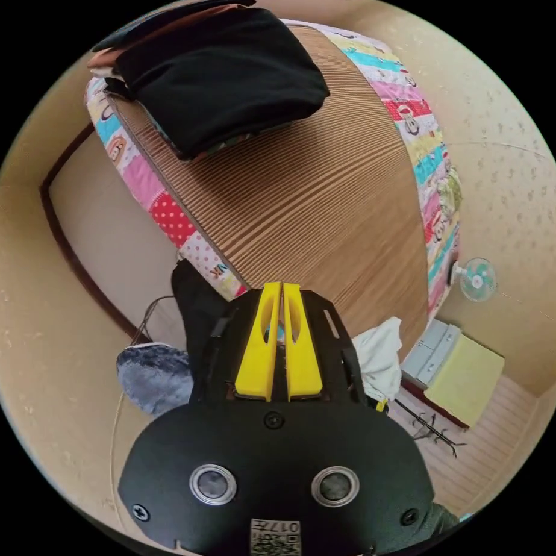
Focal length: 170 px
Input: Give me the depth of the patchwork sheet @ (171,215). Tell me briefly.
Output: Approximately 27.0cm.
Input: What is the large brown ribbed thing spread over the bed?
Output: It looks like a bamboo sleeping mat.
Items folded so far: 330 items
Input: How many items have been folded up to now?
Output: 330 items
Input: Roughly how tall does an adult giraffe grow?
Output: An adult giraffe usually grows to about 4.5 to 5.5 metres tall.
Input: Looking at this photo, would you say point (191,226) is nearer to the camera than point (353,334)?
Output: Yes.
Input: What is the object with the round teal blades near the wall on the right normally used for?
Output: Blowing air to cool people
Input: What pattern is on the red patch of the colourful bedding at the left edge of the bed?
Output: The red patch has white polka dots.
